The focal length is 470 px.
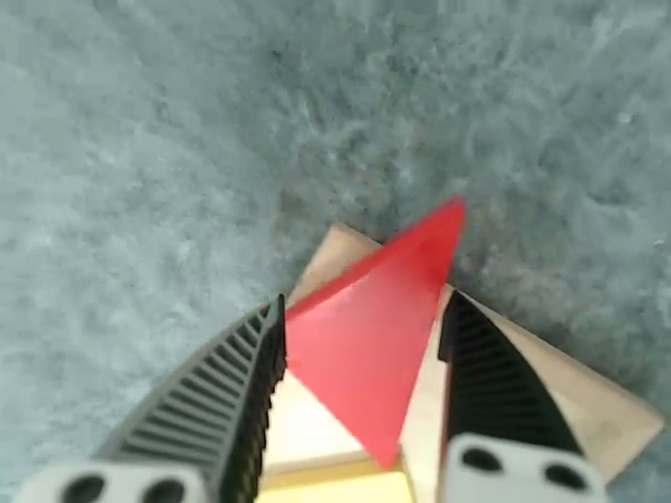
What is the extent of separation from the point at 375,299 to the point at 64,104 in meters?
0.109

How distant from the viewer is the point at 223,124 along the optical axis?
5.47 inches

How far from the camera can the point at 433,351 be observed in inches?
6.11

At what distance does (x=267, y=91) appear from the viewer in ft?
0.443

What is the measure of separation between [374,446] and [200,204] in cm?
9.8

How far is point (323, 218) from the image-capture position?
5.73 inches

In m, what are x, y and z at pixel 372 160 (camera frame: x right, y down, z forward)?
(0.011, -0.027, 0.139)

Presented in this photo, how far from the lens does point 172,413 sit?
8.7 cm

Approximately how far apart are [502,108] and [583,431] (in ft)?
0.347

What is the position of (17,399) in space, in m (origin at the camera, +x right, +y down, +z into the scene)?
(-0.117, 0.054, 0.175)

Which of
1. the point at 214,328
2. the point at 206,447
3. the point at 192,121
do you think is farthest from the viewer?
the point at 214,328

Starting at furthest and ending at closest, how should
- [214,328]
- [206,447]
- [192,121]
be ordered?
[214,328]
[192,121]
[206,447]

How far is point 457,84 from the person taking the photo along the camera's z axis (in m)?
0.131

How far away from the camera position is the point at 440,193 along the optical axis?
0.461 ft

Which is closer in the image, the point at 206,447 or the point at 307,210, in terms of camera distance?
the point at 206,447

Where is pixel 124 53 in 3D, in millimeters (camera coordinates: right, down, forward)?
(-59, -57, 135)

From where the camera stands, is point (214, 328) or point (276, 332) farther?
point (214, 328)

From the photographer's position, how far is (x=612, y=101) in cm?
13.0

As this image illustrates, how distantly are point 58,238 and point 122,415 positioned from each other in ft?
0.224

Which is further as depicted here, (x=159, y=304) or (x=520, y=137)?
(x=159, y=304)

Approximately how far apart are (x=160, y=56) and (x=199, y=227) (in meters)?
0.051

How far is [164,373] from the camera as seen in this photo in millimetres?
167

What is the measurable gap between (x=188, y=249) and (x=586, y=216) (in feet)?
0.401
